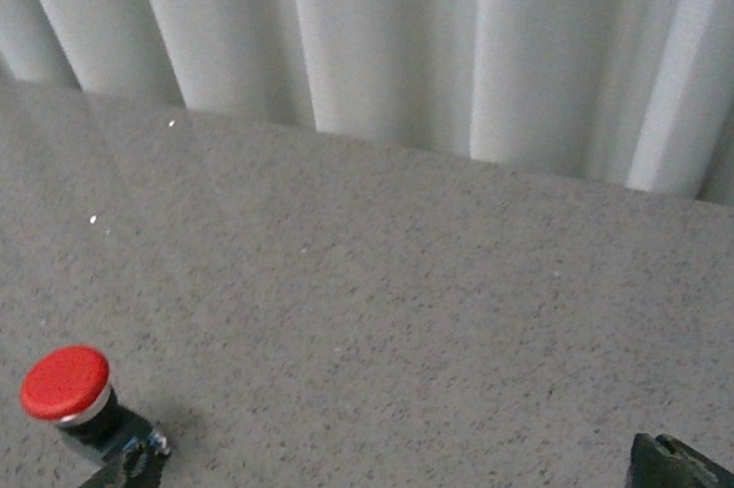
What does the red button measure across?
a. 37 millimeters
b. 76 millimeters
a
